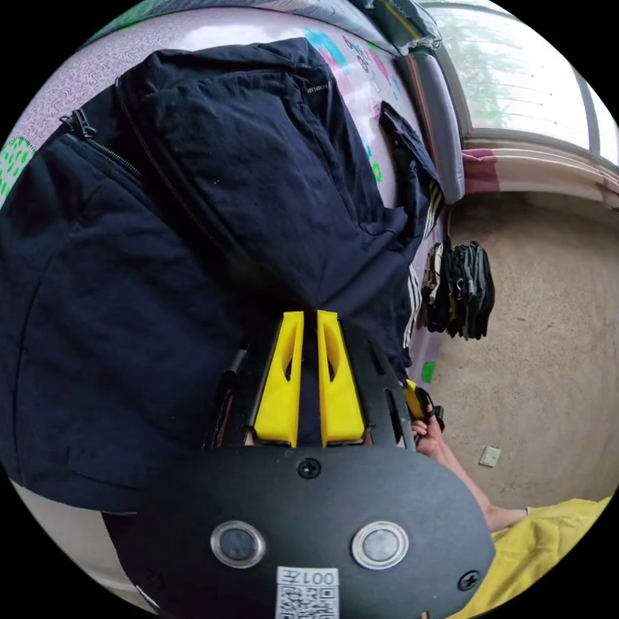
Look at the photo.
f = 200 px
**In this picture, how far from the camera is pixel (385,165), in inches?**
Approximately 14.4 in.

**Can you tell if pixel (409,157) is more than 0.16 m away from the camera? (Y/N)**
Y

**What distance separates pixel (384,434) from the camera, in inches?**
About 2.3 in.

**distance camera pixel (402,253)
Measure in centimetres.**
Roughly 40.6 cm.

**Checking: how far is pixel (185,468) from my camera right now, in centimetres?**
About 4.2 cm from the camera.

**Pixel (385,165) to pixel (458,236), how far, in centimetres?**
Best guess: 137.2 cm.

